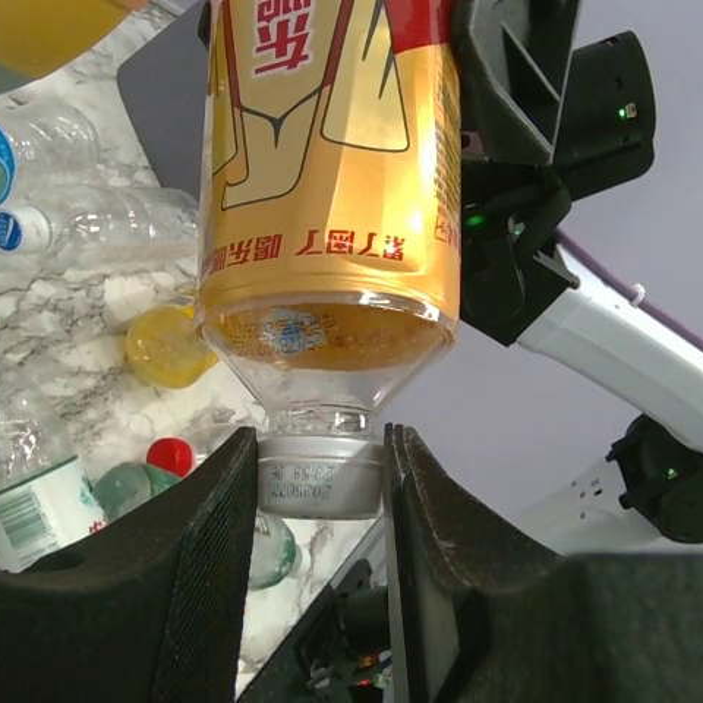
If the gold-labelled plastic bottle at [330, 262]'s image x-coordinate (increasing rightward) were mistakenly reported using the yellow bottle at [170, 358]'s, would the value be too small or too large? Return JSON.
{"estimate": "too small"}
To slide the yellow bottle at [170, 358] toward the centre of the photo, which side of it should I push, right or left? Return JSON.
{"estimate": "left"}
